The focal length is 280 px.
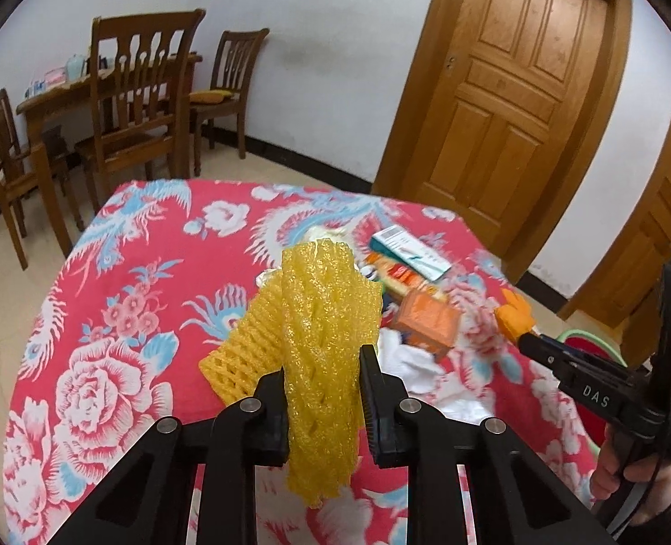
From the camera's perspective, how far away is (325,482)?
0.084m

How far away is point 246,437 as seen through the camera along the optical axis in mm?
64

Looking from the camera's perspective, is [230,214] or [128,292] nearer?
[128,292]

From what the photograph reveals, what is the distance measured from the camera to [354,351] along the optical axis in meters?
0.105

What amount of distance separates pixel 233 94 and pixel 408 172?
1223mm

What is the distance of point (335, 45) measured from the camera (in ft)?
3.749

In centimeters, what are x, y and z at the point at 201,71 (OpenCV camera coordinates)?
(-98.8, -150.3, 149.5)

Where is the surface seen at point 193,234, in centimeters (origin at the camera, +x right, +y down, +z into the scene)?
(-15.5, -4.3, 27.8)

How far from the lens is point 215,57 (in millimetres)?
1390

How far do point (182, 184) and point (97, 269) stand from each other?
18.7 centimetres

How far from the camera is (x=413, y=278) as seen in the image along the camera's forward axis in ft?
0.892

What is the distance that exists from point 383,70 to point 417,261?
4.321 ft

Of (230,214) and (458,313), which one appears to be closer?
(458,313)

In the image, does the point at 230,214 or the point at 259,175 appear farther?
the point at 259,175

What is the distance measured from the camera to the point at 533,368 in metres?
0.243

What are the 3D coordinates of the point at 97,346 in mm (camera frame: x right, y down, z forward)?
(-191, 58, 158)

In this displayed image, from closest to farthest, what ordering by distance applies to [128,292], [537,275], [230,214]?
[128,292] < [230,214] < [537,275]

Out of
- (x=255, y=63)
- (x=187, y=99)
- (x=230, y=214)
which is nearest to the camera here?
(x=230, y=214)

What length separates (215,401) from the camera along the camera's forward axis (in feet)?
0.536

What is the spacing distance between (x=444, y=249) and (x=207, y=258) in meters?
0.302

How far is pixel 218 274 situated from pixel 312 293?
0.177 metres

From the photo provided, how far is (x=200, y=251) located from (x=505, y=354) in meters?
0.339

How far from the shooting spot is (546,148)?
1052 millimetres
